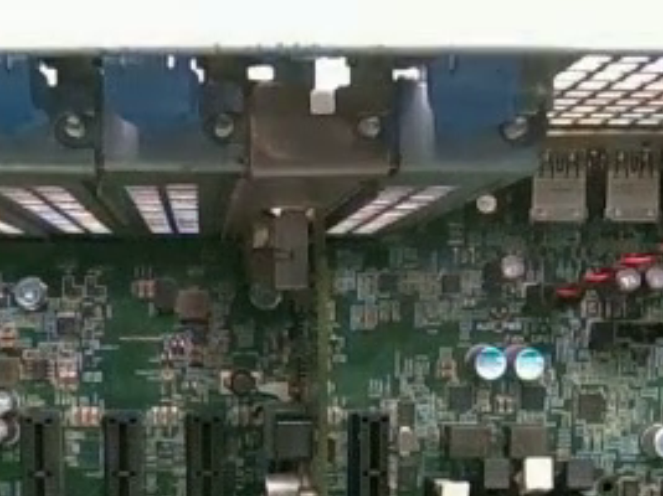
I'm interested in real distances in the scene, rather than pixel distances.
distance from the spot at pixel [497, 385] to the spot at pixel [224, 288] is roughly 74 millimeters
In the real scene, the spot at pixel [249, 120] and the spot at pixel [140, 279] are separated by 113 millimeters, point to point.
Of the spot at pixel [582, 6] and the spot at pixel [607, 318], the camera is farther from the spot at pixel [607, 318].
When the spot at pixel [612, 407] and the spot at pixel [249, 120] are compared by distance to the camera, the closer is the spot at pixel [249, 120].
